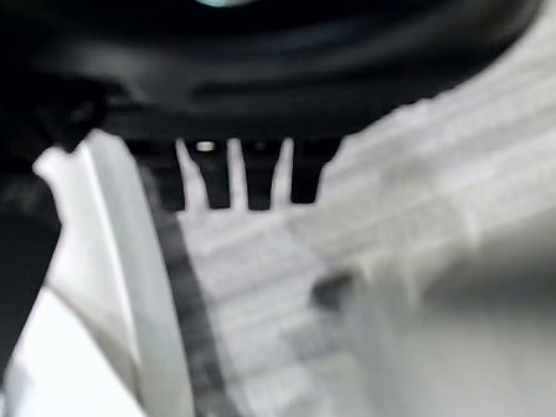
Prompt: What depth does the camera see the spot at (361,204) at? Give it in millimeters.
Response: Roughly 622 millimeters from the viewpoint.

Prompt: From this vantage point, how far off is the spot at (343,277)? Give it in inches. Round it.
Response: I'd say 24 inches.

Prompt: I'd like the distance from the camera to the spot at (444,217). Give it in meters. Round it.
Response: About 0.59 meters from the camera.

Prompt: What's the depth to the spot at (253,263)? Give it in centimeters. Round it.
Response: It's about 65 centimeters away.

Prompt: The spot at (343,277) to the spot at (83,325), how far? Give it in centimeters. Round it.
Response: My estimate is 41 centimeters.

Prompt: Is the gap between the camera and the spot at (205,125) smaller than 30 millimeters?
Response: No

